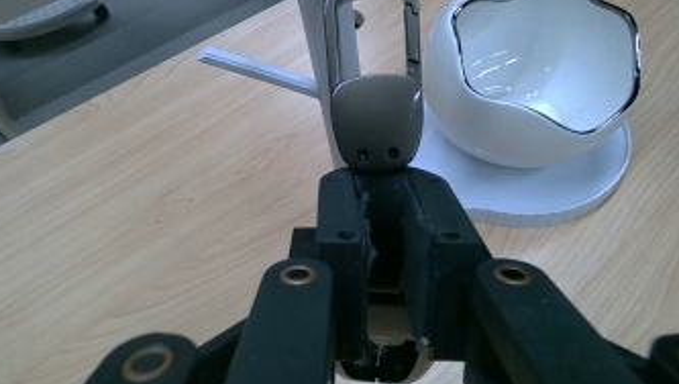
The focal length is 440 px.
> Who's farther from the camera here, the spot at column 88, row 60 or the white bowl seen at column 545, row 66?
the spot at column 88, row 60
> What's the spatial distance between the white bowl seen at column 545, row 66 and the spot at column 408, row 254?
291 millimeters
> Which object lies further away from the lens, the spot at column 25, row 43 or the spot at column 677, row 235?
the spot at column 25, row 43
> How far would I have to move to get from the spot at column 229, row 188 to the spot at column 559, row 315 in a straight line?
305 millimeters
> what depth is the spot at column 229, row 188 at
344 millimeters
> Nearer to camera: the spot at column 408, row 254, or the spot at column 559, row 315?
the spot at column 559, row 315
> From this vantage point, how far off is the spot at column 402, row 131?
106 millimeters
